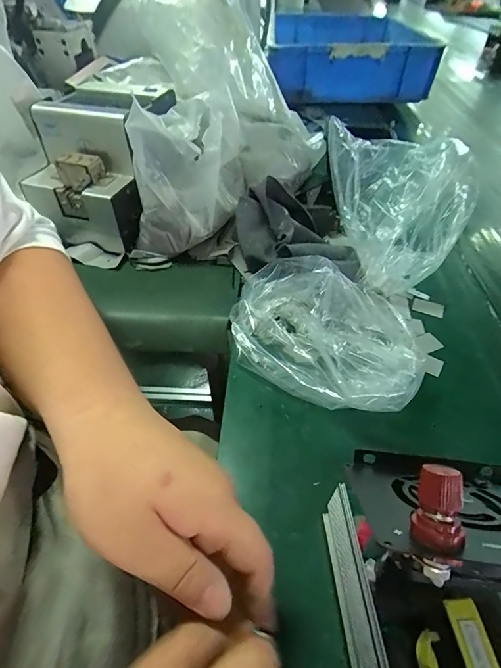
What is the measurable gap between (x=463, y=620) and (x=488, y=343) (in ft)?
0.93

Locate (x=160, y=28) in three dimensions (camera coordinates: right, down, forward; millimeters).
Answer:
(-123, -417, 509)

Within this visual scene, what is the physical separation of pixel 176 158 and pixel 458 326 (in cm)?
34.8

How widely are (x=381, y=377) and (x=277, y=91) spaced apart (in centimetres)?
52.5

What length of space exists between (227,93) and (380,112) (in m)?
0.61

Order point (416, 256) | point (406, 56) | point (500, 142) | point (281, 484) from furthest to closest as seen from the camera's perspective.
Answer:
point (406, 56) → point (500, 142) → point (416, 256) → point (281, 484)

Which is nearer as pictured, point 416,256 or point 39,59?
point 416,256

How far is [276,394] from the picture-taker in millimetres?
336

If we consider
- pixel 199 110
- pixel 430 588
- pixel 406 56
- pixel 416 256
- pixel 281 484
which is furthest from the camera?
pixel 406 56

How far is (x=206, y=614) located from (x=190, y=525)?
4.0cm

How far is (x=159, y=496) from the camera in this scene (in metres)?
0.17

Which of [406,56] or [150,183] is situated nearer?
[150,183]

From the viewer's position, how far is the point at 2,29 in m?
0.45

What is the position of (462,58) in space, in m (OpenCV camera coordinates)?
(1.028, -1.334, 1.807)

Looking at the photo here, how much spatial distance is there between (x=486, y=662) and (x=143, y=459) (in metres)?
0.18

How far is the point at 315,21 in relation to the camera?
4.676 feet

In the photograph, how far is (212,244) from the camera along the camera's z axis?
18.62 inches

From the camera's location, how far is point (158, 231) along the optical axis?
1.439 ft

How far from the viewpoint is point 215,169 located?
43.2 cm

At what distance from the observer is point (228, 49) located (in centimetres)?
52.4

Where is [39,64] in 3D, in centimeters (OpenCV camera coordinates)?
(-33.4, -42.6, 58.9)

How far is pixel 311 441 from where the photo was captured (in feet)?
1.00

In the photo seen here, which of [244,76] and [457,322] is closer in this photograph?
[457,322]
